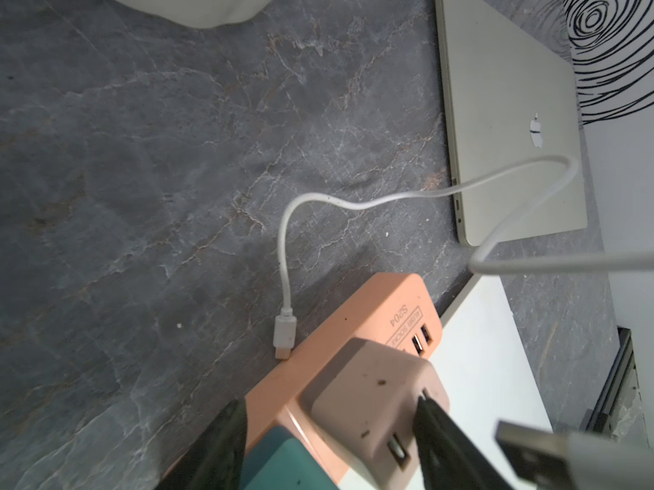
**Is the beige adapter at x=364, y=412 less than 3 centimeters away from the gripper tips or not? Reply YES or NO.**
YES

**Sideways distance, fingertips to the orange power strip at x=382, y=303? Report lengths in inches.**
Right 1.2 inches

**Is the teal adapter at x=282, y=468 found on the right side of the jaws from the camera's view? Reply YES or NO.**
NO

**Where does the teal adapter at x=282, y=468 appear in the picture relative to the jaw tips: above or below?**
Below

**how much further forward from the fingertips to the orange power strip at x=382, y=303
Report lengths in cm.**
~6.3 centimeters

